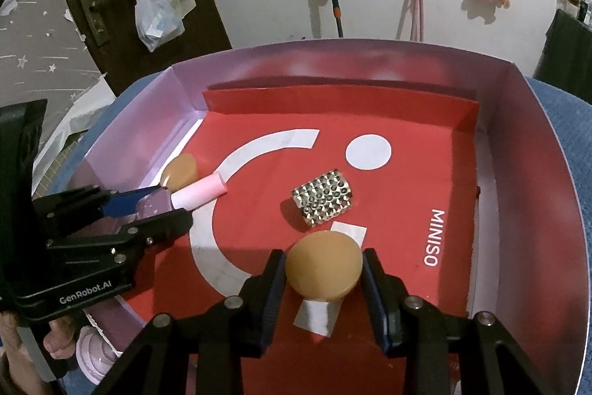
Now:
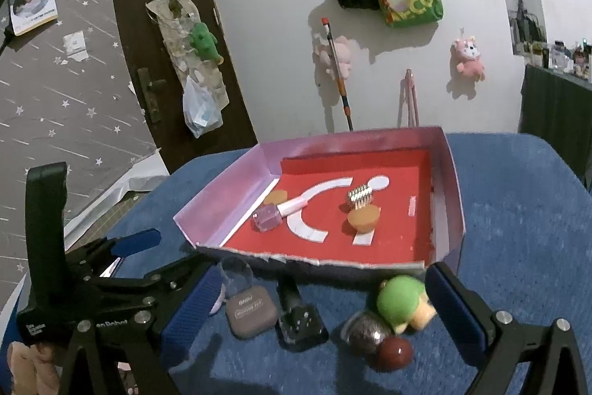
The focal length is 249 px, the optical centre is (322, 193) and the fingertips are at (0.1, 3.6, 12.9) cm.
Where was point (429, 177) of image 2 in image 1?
[474, 161]
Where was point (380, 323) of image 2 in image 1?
out of view
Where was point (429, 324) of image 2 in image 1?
out of view
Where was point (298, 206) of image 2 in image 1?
[209, 194]
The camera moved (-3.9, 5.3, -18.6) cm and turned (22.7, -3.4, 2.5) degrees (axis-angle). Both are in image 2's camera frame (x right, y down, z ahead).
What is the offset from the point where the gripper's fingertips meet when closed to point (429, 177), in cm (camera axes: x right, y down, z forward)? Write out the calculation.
Same point in image 1: (474, 161)
Lens distortion: large, but it mostly cancels out here
Corrected for the turn = (474, 161) rotated by (-22.7, 3.4, -2.5) degrees = (500, 255)
Shift in y = 255 − 177 = 78 px
Pixels from centre = 255 − 193 = 62 px
Depth = (focal length × move down − pixels from centre × move ahead) / shift = (249 × 5.3 − 62 × (-18.6)) / 78 = (1319.7 − (-1153.2)) / 78 = 2472.9 / 78 = 31.7 cm
Right of the camera ≈ 14.7 cm
Down from the camera ≈ -2.2 cm
From the fingertips = (right, down, depth) − fingertips = (14.7, -2.2, 31.7) − (0.1, 3.6, 12.9) = (14.6, -5.8, 18.8) cm
Between the fingers? no
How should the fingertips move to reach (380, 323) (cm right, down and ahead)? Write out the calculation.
Same point in image 1: out of view, so can't triangulate
Depth by eye ≈ 16.2 cm
Right of the camera ≈ 4.3 cm
Down from the camera ≈ 9.6 cm
From the fingertips = (right, down, depth) − fingertips = (4.3, 9.6, 16.2) − (0.1, 3.6, 12.9) = (4.2, 6.0, 3.3) cm
Between the fingers? no
